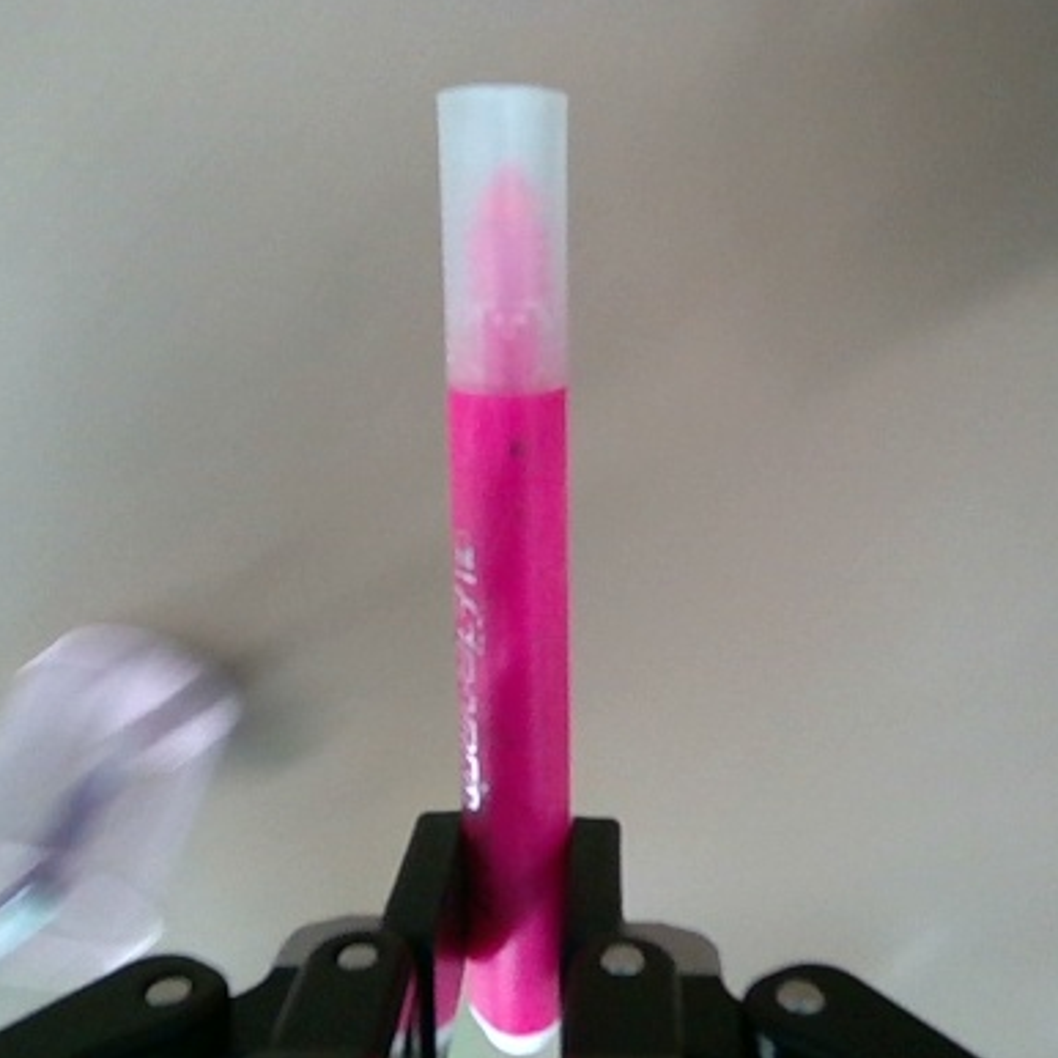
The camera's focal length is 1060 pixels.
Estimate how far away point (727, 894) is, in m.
0.514
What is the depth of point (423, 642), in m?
0.401
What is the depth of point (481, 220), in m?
0.127
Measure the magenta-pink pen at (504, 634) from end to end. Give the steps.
Real size ≈ 12.9 cm
Edges: (502, 86), (507, 1050)
Size in the image = √((507 − 502)² + (1050 − 86)²) = 964 px
